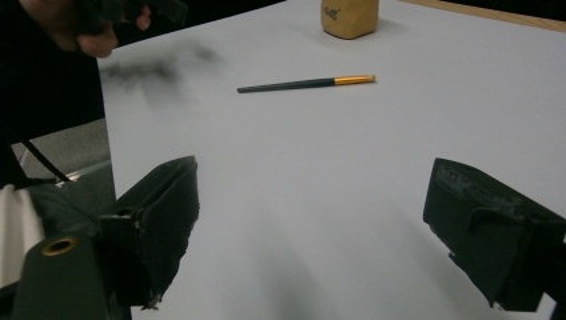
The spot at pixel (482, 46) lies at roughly 34 centimeters from the camera.
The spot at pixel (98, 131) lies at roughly 162 centimeters from the camera.
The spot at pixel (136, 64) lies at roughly 45 centimeters from the camera.
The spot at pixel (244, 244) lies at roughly 18 centimeters from the camera.
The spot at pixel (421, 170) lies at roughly 21 centimeters from the camera.
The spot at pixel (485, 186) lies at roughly 7 centimeters from the camera.
